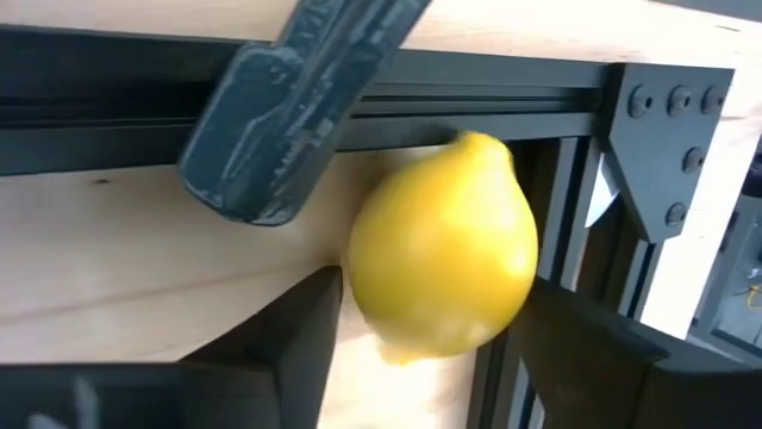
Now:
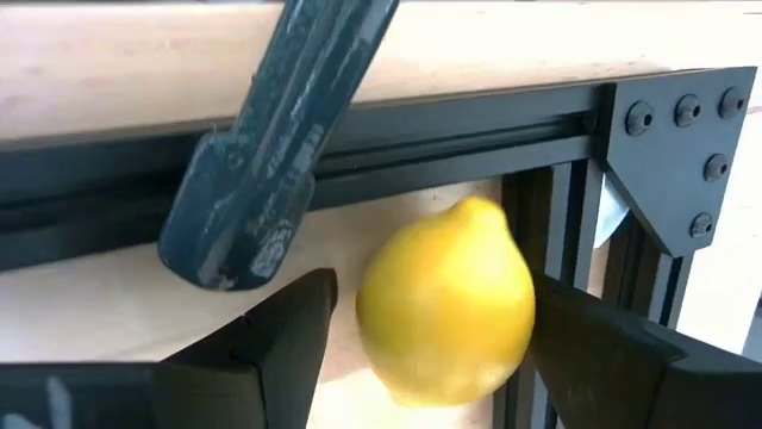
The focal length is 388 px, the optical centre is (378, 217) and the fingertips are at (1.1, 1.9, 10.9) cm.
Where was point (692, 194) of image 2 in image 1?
[672, 183]
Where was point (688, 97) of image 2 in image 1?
[681, 87]
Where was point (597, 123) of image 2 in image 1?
[602, 102]
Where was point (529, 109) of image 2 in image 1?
[544, 77]
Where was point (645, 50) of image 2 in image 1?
[641, 44]
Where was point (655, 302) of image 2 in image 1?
[628, 288]
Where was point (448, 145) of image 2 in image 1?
[465, 105]
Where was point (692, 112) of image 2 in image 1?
[683, 102]
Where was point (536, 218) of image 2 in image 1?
[538, 191]
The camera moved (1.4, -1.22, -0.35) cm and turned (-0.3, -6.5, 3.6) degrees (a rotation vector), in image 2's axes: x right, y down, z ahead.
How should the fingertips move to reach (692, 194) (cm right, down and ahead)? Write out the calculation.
Match in image 1: (672, 183)
Lens distortion: small
Corrected for the turn = (672, 183) rotated by (0.3, 6.5, -3.6) degrees = (745, 156)
Parallax in x = 745 - 692 = 53 px
Pixels from centre = 745 - 378 = 367 px
Depth = (focal length × move right - pixels from centre × move ahead) / parallax = (388 × 1.4 - 367 × (-0.35)) / 53 = (543.2 - (-128.45)) / 53 = 671.65 / 53 = 12.7 cm
Right of the camera = (x - centre x) × depth / focal length = (692 - 378) × 12.7 / 388 = 10.3 cm
Down from the camera = (y - centre y) × depth / focal length = (194 - 217) × 12.7 / 388 = -0.8 cm
Offset = (right, down, depth) - fingertips = (10.3, -0.8, 12.7) - (1.1, 1.9, 10.9) = (9.2, -2.7, 1.8) cm
Is that point where the fingertips would close? no
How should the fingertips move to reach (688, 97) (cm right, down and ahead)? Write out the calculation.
Match in image 1: (681, 87)
Lens distortion: small
Corrected for the turn = (681, 87) rotated by (0.3, 6.5, -3.6) degrees = (750, 49)
Parallax in x = 750 - 688 = 62 px
Pixels from centre = 750 - 378 = 372 px
Depth = (focal length × move right - pixels from centre × move ahead) / parallax = (388 × 1.4 - 372 × (-0.35)) / 62 = (543.2 - (-130.2)) / 62 = 673.4 / 62 = 10.9 cm
Right of the camera = (x - centre x) × depth / focal length = (688 - 378) × 10.9 / 388 = 8.7 cm
Down from the camera = (y - centre y) × depth / focal length = (97 - 217) × 10.9 / 388 = -3.4 cm
Offset = (right, down, depth) - fingertips = (8.7, -3.4, 10.9) - (1.1, 1.9, 10.9) = (7.6, -5.3, 0.0) cm
Is that point where the fingertips would close? no
